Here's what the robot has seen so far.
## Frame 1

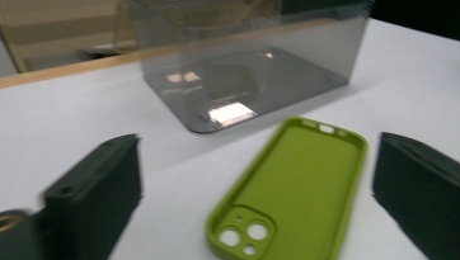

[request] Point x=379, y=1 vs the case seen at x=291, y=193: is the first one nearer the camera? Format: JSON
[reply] {"result": false}
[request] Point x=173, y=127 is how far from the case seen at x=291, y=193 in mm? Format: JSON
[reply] {"result_mm": 130}
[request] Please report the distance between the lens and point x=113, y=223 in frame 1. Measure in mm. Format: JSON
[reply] {"result_mm": 73}
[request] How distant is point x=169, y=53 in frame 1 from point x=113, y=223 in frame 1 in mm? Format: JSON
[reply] {"result_mm": 191}
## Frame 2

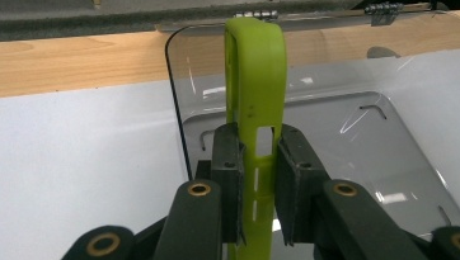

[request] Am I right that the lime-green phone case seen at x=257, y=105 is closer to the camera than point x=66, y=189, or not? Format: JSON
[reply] {"result": true}
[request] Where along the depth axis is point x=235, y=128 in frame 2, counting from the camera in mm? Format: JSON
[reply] {"result_mm": 102}
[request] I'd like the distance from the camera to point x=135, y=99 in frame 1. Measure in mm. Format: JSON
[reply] {"result_mm": 311}
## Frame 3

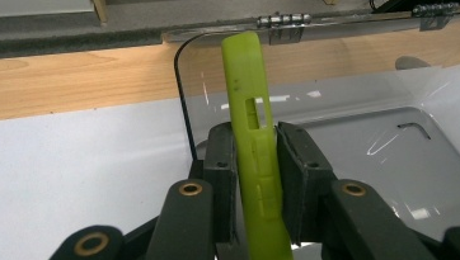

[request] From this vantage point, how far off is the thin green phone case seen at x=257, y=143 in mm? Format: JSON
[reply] {"result_mm": 93}
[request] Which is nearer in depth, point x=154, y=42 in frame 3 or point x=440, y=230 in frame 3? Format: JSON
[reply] {"result": "point x=440, y=230 in frame 3"}
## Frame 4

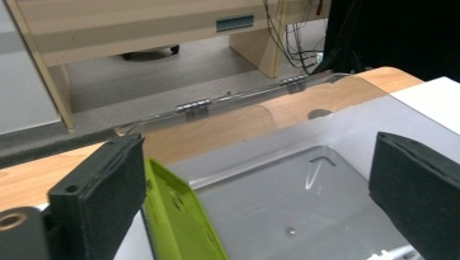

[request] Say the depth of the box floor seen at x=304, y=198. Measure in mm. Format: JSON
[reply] {"result_mm": 279}
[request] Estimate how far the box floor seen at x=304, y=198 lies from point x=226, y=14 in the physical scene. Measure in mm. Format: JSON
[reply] {"result_mm": 1237}
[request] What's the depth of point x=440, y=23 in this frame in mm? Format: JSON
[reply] {"result_mm": 1140}
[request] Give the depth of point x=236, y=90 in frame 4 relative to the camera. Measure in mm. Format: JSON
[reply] {"result_mm": 1658}
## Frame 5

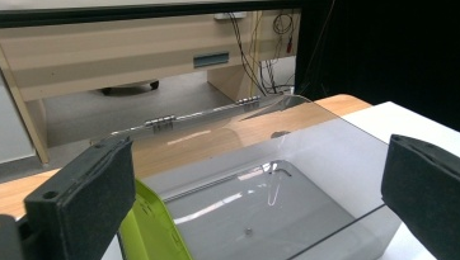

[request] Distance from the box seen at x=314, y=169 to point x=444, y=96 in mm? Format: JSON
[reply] {"result_mm": 1115}
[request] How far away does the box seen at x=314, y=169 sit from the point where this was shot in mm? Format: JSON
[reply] {"result_mm": 348}
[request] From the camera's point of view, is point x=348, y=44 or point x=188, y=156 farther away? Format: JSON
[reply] {"result": "point x=348, y=44"}
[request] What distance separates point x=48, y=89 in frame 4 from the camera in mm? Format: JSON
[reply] {"result_mm": 1181}
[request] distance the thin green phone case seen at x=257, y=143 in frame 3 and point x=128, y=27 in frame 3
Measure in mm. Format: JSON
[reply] {"result_mm": 1356}
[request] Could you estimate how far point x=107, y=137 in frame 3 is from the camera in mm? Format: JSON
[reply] {"result_mm": 213}
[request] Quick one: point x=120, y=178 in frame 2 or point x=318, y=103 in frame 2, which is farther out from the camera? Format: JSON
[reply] {"result": "point x=318, y=103 in frame 2"}
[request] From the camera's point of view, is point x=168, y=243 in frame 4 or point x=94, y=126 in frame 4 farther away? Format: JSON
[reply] {"result": "point x=94, y=126 in frame 4"}
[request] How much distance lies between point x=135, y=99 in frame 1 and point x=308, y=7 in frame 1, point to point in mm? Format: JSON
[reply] {"result_mm": 256}
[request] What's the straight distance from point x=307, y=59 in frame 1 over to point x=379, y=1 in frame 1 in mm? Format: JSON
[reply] {"result_mm": 1344}
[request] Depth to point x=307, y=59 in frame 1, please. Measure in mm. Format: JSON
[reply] {"result_mm": 276}
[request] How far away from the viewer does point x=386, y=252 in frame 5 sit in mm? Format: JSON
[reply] {"result_mm": 265}
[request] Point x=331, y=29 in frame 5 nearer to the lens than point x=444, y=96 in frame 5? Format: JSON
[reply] {"result": false}
